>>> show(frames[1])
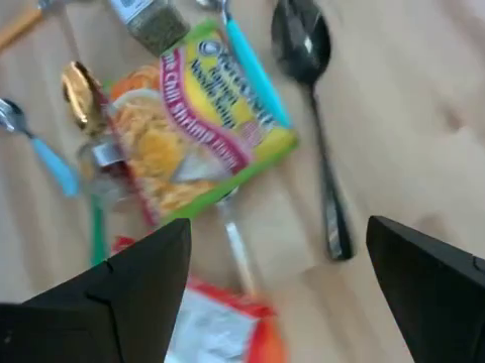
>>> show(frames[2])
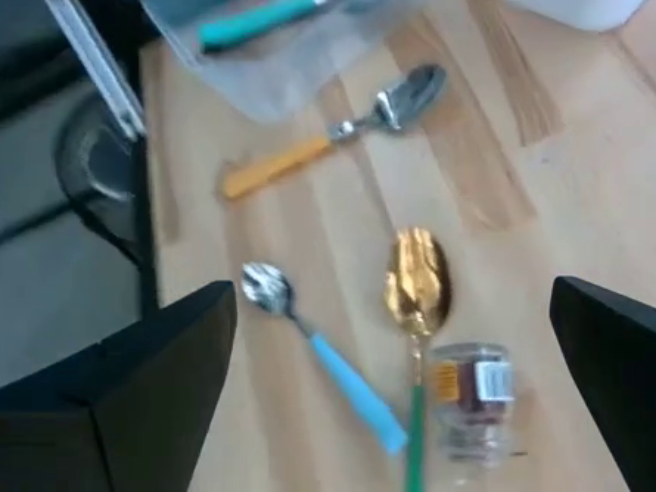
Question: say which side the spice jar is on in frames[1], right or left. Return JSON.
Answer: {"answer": "left"}

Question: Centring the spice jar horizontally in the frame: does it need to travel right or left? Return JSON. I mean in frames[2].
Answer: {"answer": "left"}

